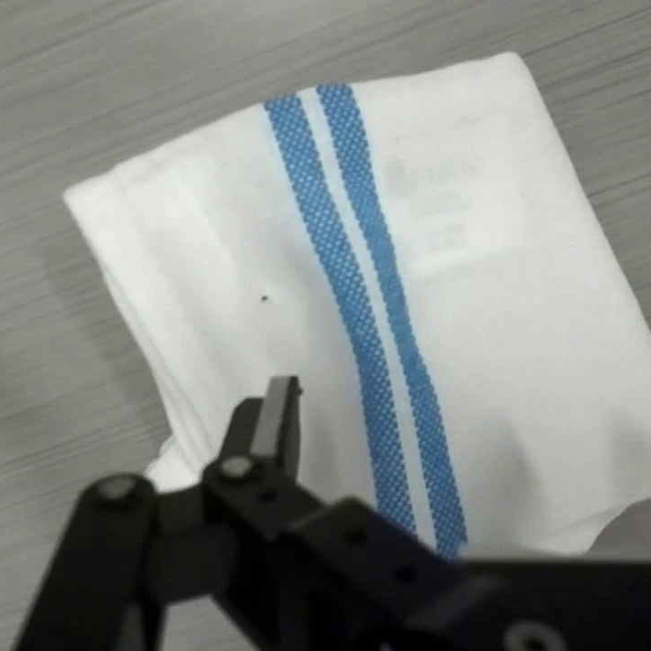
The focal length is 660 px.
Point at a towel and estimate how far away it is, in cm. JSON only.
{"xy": [350, 242], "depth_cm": 18.4}
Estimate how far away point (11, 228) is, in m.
0.219
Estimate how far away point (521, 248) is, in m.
0.197
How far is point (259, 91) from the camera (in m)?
0.207
